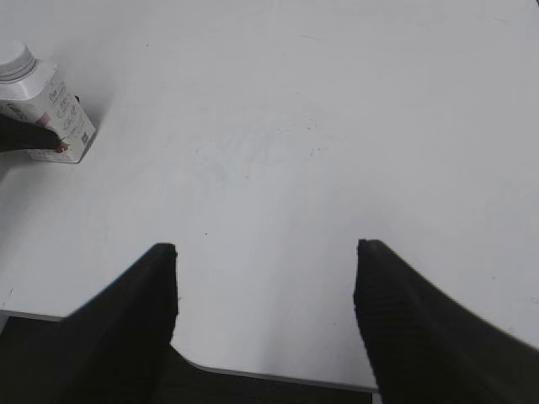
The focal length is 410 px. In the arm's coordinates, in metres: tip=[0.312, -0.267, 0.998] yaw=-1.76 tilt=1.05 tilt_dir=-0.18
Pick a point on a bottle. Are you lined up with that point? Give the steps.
Bottle: at (47, 108)
Going straight down, the gripper lands at: (272, 402)
Gap right in the picture ≈ -0.207 m
Gap up in the picture ≈ 0.246 m
Picture right, in the arm's axes = (cos(yaw), sin(yaw)) = (cos(-1.76), sin(-1.76)) = (-0.188, -0.982)
Picture up, in the arm's axes = (-sin(yaw), cos(yaw)) = (0.982, -0.188)
Move = gap right × picture right + gap up × picture up = -0.207 × (-0.188, -0.982) + 0.246 × (0.982, -0.188) = (0.280, 0.157) m
Goal = tip + move = (0.312, -0.267) + (0.280, 0.157) = (0.592, -0.110) m
Distance to move = √(0.280² + 0.157²) = 0.321 m
Lined up (within 0.02 m)? 0.321 ≥ 0.02, so no
